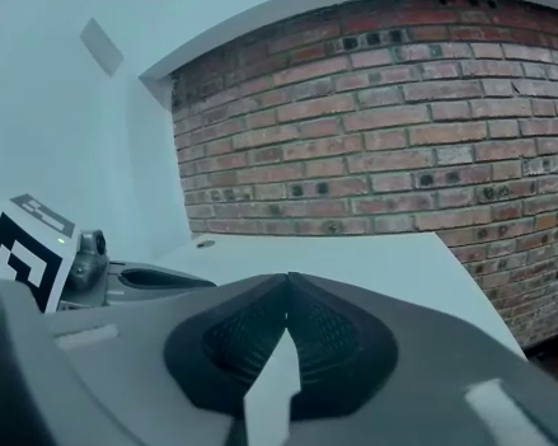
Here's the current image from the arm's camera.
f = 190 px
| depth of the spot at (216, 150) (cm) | 64.2 |
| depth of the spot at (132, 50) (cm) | 44.9 |
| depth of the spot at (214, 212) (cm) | 73.1 |
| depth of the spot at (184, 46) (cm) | 41.7 |
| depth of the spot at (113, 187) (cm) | 54.8 |
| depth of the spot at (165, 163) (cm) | 69.5 |
